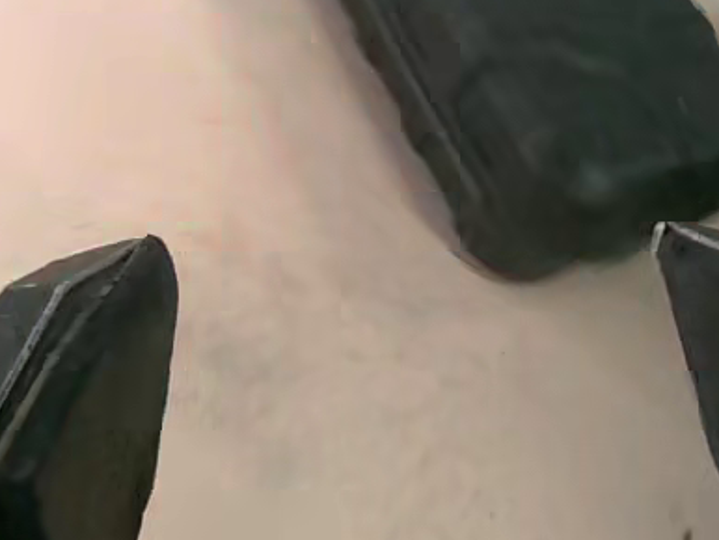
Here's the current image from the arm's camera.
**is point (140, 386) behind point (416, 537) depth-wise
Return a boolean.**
false

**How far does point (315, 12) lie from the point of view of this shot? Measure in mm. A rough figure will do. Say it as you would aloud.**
two hundred seventy-three millimetres

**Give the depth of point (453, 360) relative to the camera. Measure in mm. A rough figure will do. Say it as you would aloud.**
two hundred thirty-one millimetres

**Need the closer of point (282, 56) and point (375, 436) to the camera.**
point (375, 436)

